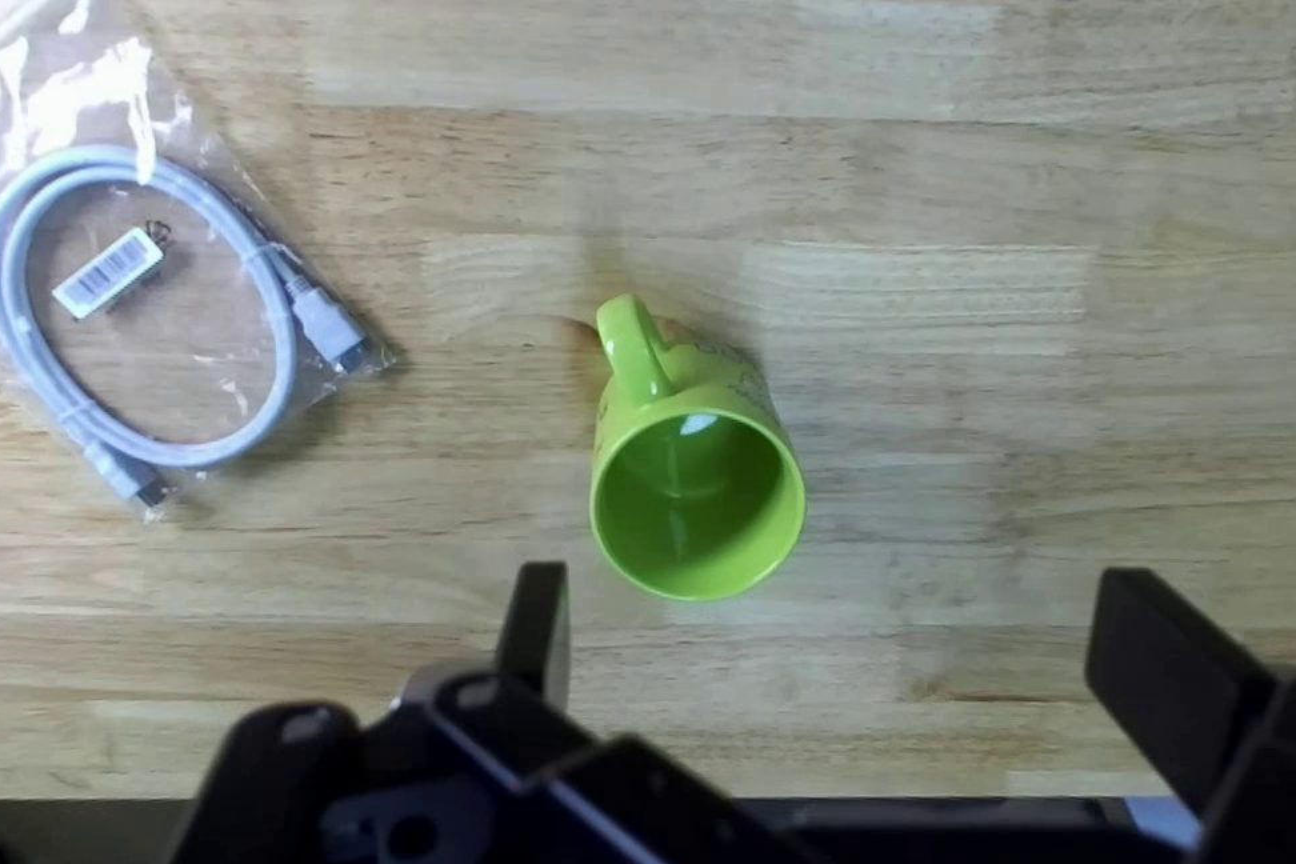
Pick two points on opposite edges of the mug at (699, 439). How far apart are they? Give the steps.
True size ≈ 11.0 cm
Endpoints: (693, 598), (704, 344)
Size in the image = √((704 - 693)² + (598 - 344)²) = 254 px
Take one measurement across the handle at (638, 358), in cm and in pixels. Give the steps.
True size ≈ 4.5 cm
Endpoints: (618, 296), (652, 400)
Size in the image = √((652 - 618)² + (400 - 296)²) = 109 px
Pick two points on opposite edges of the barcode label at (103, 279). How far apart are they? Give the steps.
True size ≈ 5.0 cm
Endpoints: (65, 309), (153, 241)
Size in the image = √((153 - 65)² + (309 - 241)²) = 111 px
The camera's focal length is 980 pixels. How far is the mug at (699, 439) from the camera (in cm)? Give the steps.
Distance = focal length × true size / size in the image = 980 × 11.0 / 254 = 42.4 cm
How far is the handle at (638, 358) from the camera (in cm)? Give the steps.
Distance = focal length × true size / size in the image = 980 × 4.5 / 109 = 40.5 cm
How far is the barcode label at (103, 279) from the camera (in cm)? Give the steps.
Distance = focal length × true size / size in the image = 980 × 5.0 / 111 = 44.1 cm
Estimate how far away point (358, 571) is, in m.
0.501
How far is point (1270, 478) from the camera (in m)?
0.492
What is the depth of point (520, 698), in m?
0.115
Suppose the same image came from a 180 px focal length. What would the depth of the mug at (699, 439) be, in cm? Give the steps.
Distance = focal length × true size / size in the image = 180 × 11.0 / 254 = 7.8 cm
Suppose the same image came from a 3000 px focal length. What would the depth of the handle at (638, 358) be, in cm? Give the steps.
Distance = focal length × true size / size in the image = 3000 × 4.5 / 109 = 123.9 cm
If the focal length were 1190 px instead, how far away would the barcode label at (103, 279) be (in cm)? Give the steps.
Distance = focal length × true size / size in the image = 1190 × 5.0 / 111 = 53.6 cm
